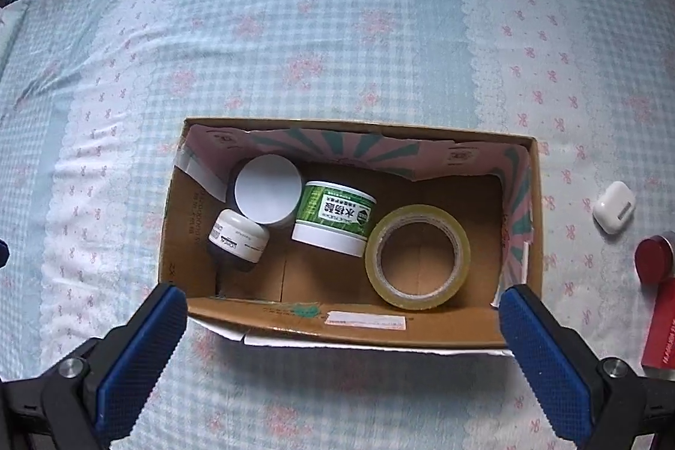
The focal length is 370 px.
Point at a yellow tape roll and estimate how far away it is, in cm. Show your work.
Pixel: (418, 213)
Endpoints: (364, 257), (470, 257)
Size in pixels = 470 − 364 = 106 px
Physical size ≈ 9.6 cm
Depth = focal length × physical size / size in pixels = 370 × 9.6 / 106 = 33.5 cm
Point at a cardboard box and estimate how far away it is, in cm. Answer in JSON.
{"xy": [305, 294], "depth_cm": 36.4}
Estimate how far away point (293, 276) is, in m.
0.370
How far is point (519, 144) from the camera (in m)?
0.280
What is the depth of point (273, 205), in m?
0.346
